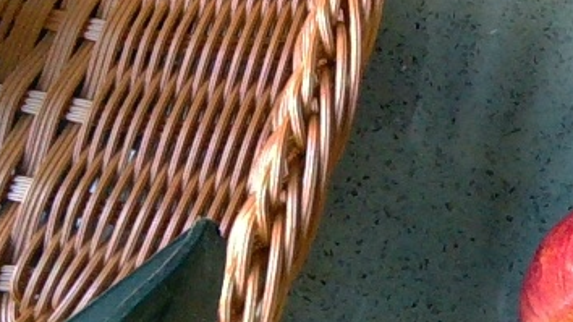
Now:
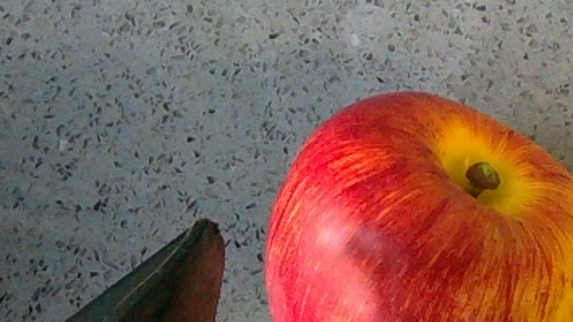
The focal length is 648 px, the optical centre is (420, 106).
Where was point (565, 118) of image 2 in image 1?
out of view
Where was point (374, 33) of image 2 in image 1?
out of view
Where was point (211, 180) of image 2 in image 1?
out of view
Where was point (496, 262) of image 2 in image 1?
out of view
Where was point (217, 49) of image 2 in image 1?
out of view
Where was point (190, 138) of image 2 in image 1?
out of view
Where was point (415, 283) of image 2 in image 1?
out of view
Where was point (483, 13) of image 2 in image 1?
out of view
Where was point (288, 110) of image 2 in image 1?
out of view
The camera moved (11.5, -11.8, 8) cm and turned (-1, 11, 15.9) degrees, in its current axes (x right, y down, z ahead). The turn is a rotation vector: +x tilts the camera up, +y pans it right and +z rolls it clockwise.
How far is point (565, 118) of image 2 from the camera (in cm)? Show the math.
Match in image 1: out of view, so can't triangulate
Depth ≈ 20.9 cm
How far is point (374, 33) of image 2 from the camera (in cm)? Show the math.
Match in image 1: out of view, so can't triangulate
Depth ≈ 21.4 cm
